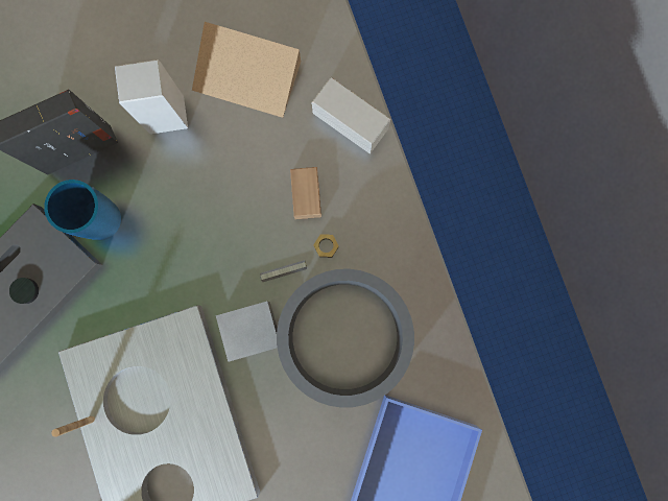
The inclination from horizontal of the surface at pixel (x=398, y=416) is 0°.
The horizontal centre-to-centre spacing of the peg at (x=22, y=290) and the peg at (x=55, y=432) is 4.0 inches.
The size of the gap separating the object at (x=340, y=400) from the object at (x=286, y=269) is 0.4 inches.
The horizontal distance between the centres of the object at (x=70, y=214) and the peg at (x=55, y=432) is 5.7 inches.
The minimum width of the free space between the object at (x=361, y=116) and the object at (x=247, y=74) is 0.8 inches.
